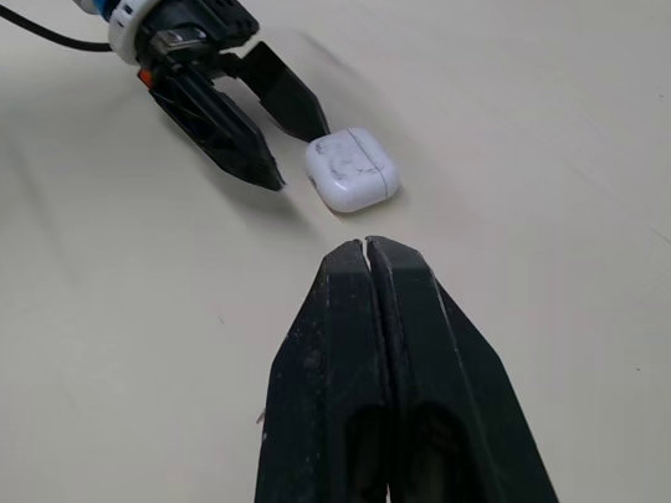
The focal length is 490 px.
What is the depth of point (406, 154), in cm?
29.0
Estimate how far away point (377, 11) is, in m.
0.39
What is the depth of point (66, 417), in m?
0.19
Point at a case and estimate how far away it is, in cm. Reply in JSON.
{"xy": [353, 168], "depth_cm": 26.0}
